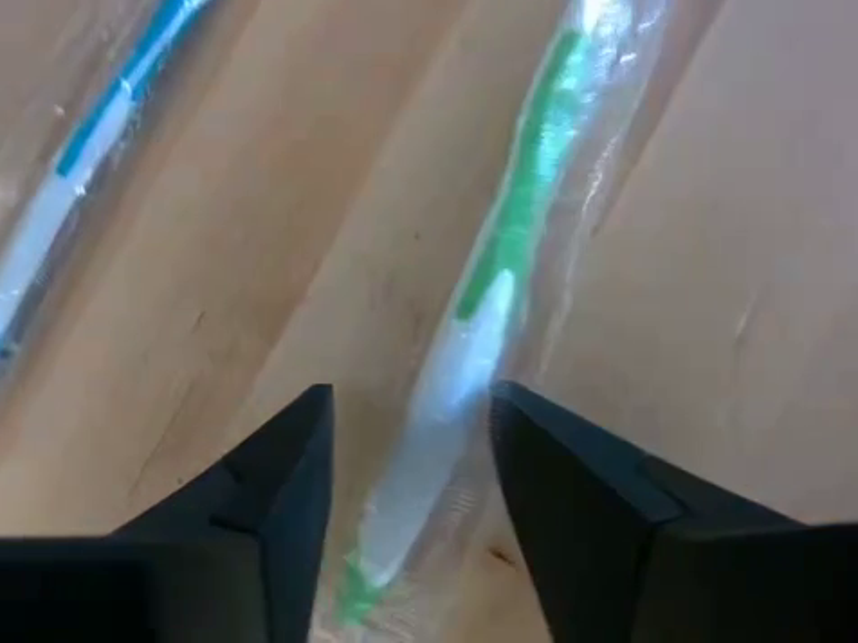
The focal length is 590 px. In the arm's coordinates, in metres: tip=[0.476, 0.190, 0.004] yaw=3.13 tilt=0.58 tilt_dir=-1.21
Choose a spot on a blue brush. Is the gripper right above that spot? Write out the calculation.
Blue brush: at (67, 195)
Going straight down, the gripper lands at: (426, 413)
Gap right in the image ≈ -0.081 m
Gap up in the image ≈ 0.049 m
Image right, in the arm's axes = (cos(yaw), sin(yaw)) = (cos(3.13), sin(3.13)) = (-1.000, 0.012)
Image up, in the arm's axes = (-sin(yaw), cos(yaw)) = (-0.012, -1.000)
Move = gap right × image right + gap up × image up = -0.081 × (-1.000, 0.012) + 0.049 × (-0.012, -1.000) = (0.080, -0.050) m
Target = tip + move = (0.476, 0.190) + (0.080, -0.050) = (0.556, 0.140) m
Length of the move = √(0.080² + (-0.050)²) = 0.094 m
Lined up (within 0.02 m)? 0.094 ≥ 0.02, so no
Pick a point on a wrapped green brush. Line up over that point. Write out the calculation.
Wrapped green brush: at (489, 292)
Going straight down, the gripper lands at: (426, 413)
Gap right in the image ≈ 0.013 m
Gap up in the image ≈ 0.022 m
Image right, in the arm's axes = (cos(yaw), sin(yaw)) = (cos(3.13), sin(3.13)) = (-1.000, 0.012)
Image up, in the arm's axes = (-sin(yaw), cos(yaw)) = (-0.012, -1.000)
Move = gap right × image right + gap up × image up = 0.013 × (-1.000, 0.012) + 0.022 × (-0.012, -1.000) = (-0.013, -0.022) m
Target = tip + move = (0.476, 0.190) + (-0.013, -0.022) = (0.463, 0.168) m
Length of the move = √((-0.013)² + (-0.022)²) = 0.026 m
Lined up already (within 0.02 m)? 0.026 ≥ 0.02, so no
